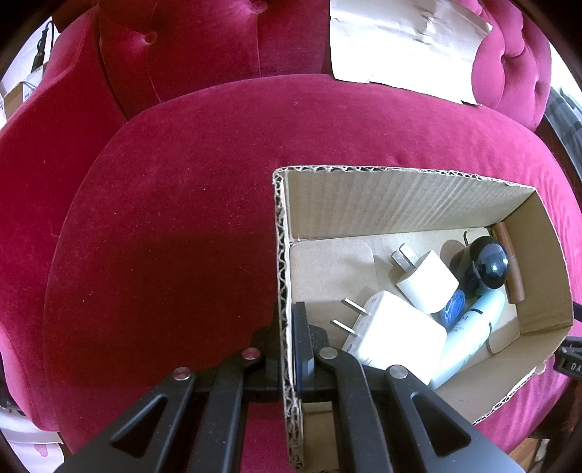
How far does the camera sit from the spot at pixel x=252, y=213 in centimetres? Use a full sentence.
Relative to the camera, the spot at pixel x=252, y=213 sits at a depth of 15.7 cm.
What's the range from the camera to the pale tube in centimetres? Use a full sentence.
The pale tube lies at roughly 9.3 cm from the camera.
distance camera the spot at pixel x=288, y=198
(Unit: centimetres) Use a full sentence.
The camera sees the spot at pixel x=288, y=198 at a depth of 10.3 cm.
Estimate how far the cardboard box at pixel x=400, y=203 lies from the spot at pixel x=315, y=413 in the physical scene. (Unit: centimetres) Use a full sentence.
The cardboard box at pixel x=400, y=203 lies at a distance from the spot at pixel x=315, y=413 of about 13.0 cm.
